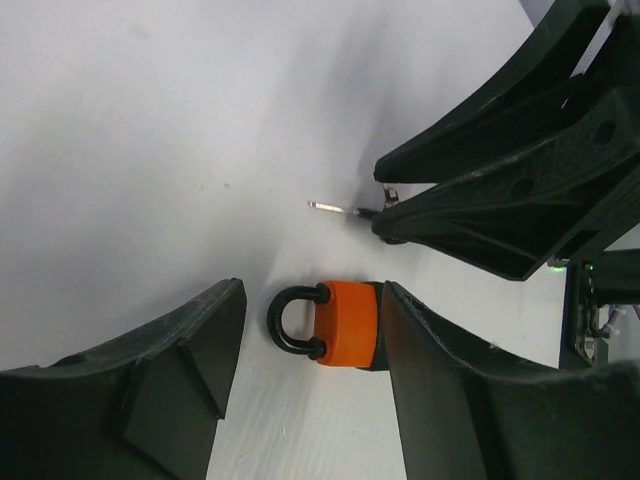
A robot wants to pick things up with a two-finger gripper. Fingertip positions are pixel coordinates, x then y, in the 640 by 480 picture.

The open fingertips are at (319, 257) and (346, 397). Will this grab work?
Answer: Yes

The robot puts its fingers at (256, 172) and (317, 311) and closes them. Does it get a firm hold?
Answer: No

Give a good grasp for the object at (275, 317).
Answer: [[329, 255], [329, 392]]

